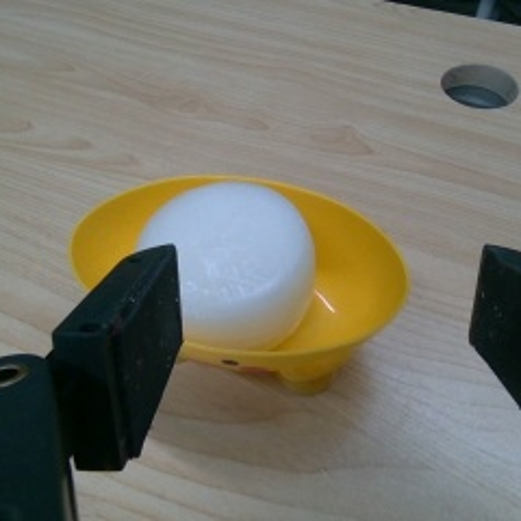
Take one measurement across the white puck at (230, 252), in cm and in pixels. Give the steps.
Real span ≈ 6.6 cm
Edges: (195, 188), (279, 340)
Apparent span = sqrt((279 - 195)^2 + (340 - 188)^2) = 174 px
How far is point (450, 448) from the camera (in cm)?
18.3
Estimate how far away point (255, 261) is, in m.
0.16
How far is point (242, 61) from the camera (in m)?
0.34
